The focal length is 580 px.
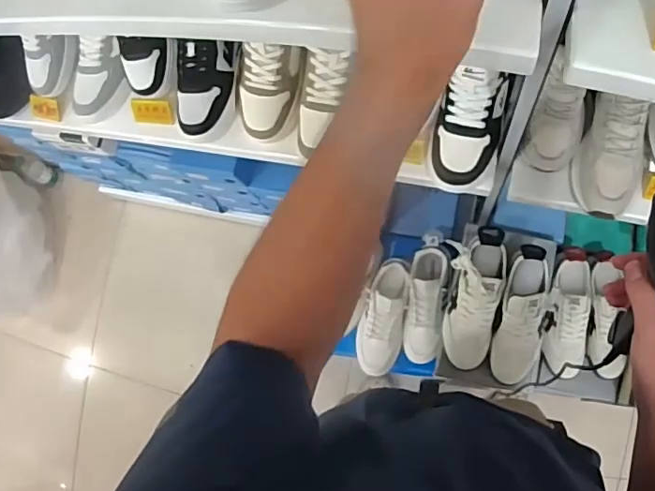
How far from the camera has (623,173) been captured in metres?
0.726

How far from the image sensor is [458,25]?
28.3 cm

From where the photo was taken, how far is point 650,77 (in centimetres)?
41.5

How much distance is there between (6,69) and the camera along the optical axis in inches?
36.47

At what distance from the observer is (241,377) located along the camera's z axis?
384 millimetres

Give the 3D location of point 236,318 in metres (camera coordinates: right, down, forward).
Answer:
(-0.063, 0.051, 0.397)

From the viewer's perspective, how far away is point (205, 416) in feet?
1.170

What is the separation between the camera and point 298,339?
394mm

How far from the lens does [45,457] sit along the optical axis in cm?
173.6

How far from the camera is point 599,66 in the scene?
0.422 metres
